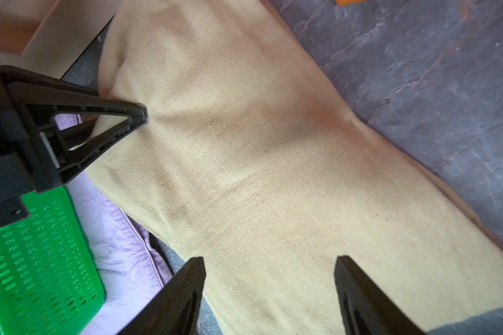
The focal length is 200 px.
**Question:** In which lateral direction, left or right, does the green basket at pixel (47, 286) sit relative to the gripper?
**Answer:** Left.

**Question:** Please tell me if, in the camera image, the end effector must shift up or down to be aimed at the green basket.
**Answer:** Down.

**Question:** How far forward along the approach axis does the green basket sit relative to the gripper's fingertips? Spell it out.
**Answer:** Eight centimetres.

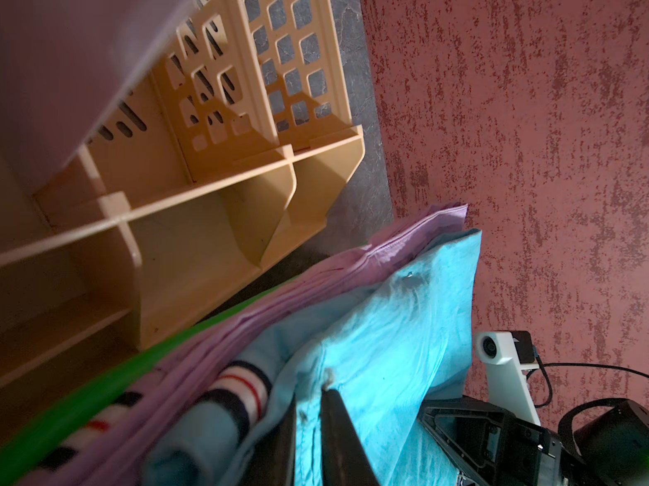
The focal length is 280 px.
**Question:** In which lateral direction, left or right, does the beige organiser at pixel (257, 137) sit relative to the gripper?
**Answer:** Left.

**Question:** Please tell me if, in the camera image, the end effector must shift up or down to be aimed at the beige organiser.
**Answer:** Up.

**Question:** How far forward along the approach axis does the beige organiser sit relative to the gripper's fingertips? Spell it out.
**Answer:** Ten centimetres.

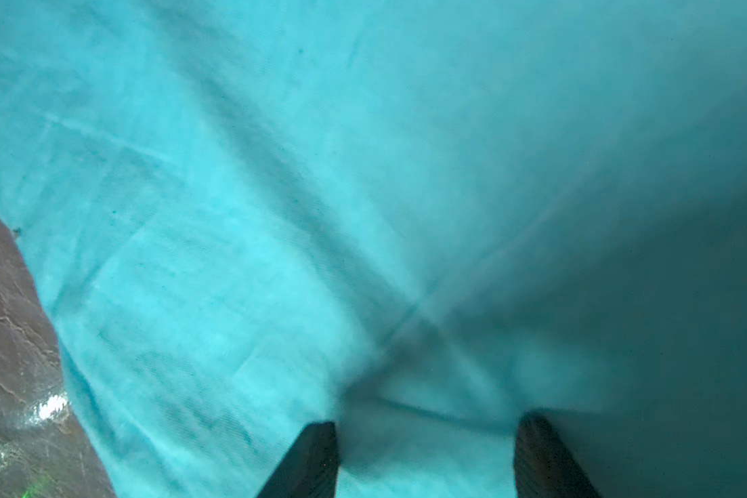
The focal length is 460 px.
**Question:** Please tell me if, in the camera image, the end effector must shift up or down to be aimed at the teal cloth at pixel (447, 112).
**Answer:** Up.

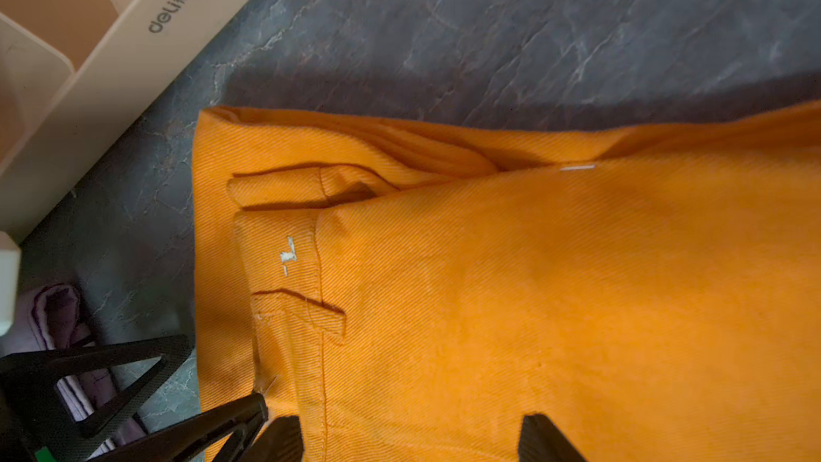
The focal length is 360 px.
**Question:** Please tell me if, in the camera image, the end effector must shift up or down to be aimed at the orange cloth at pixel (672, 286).
**Answer:** Up.

